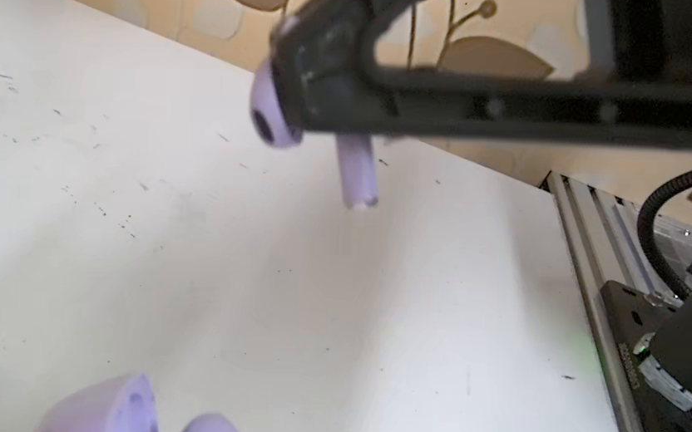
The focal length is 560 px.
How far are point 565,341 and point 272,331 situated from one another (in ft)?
0.720

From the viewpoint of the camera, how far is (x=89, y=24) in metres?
0.581

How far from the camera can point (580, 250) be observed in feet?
1.803

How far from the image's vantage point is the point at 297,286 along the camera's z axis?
36.1 centimetres

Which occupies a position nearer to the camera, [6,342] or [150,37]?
[6,342]

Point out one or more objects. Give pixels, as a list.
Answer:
- lilac earbud [355,174]

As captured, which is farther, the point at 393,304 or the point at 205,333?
the point at 393,304

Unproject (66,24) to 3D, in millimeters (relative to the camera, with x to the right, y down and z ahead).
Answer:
(-302, -195, 560)

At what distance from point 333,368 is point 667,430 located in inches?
7.89

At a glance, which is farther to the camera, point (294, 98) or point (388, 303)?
point (388, 303)

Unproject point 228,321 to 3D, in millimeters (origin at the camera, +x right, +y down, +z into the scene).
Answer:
(-69, 57, 311)

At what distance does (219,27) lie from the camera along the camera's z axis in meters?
0.688

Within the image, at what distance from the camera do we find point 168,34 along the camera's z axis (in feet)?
2.300

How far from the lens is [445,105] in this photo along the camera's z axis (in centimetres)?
9.5

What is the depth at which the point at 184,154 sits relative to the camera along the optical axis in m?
0.438

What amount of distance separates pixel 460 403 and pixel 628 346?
0.159 meters

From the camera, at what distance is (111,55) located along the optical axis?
1.766ft

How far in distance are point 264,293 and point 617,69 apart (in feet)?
0.855
